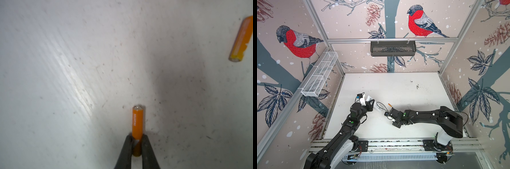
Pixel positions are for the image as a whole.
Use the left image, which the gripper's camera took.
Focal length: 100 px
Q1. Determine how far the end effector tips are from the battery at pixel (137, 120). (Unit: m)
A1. 0.020

